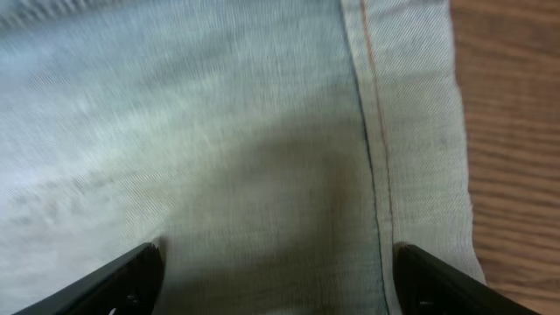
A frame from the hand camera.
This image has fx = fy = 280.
The denim, left of the hand or right of it? Left
Identify whether the end effector should move up or down in the wrist image to point at the denim. Up
How far ahead of your fingertips is the denim, counting only the way the gripper faces (millimetres)? 35 mm
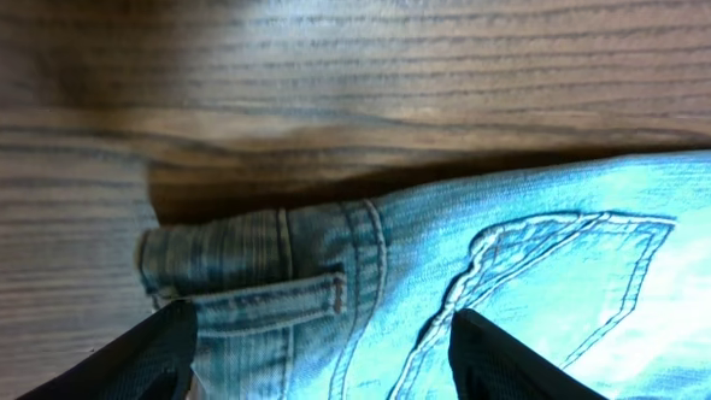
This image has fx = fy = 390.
The jeans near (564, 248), left of the hand or right of it? Right
How far ahead of your fingertips is the jeans, counting only the way the gripper faces (millimetres)? 58 mm
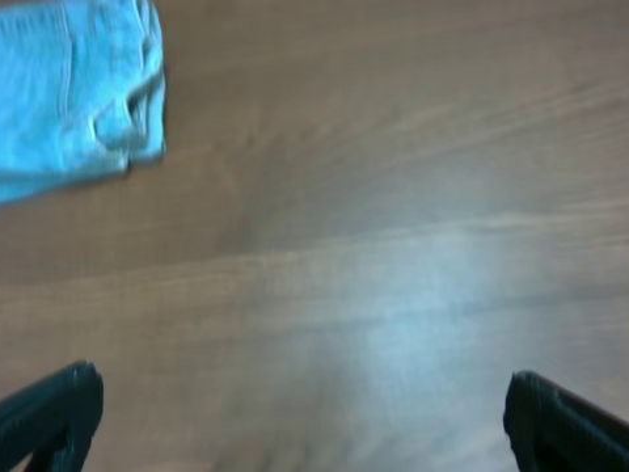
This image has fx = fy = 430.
The denim, left of the hand or right of it? Left
How far ahead of your fingertips is the denim, counting only the way the gripper faces (millimetres)? 355 mm
